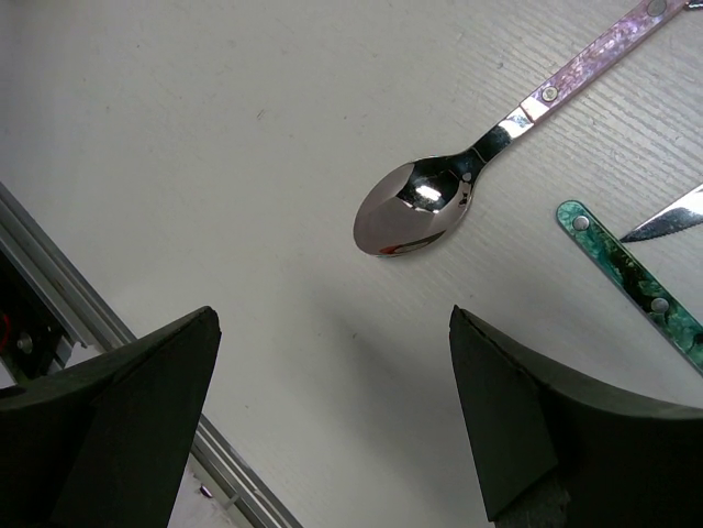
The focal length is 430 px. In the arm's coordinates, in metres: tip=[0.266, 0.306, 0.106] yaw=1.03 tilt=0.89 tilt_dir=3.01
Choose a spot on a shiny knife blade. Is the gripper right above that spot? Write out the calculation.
Shiny knife blade: at (682, 215)
Going straight down, the gripper lands at: (415, 288)
Gap right in the image: about 0.115 m
Gap up in the image: about 0.039 m
Image right, in the arm's axes = (cos(yaw), sin(yaw)) = (cos(1.03), sin(1.03)) = (0.515, 0.857)
Image up, in the arm's axes = (-sin(yaw), cos(yaw)) = (-0.857, 0.515)
Move = gap right * image right + gap up * image up = 0.115 * (0.515, 0.857) + 0.039 * (-0.857, 0.515) = (0.026, 0.119) m
New position = tip + move = (0.266, 0.306) + (0.026, 0.119) = (0.292, 0.425) m
Length of the move = sqrt(0.026^2 + 0.119^2) = 0.122 m
Lined up (within 0.02 m)? 0.122 >= 0.02, so no
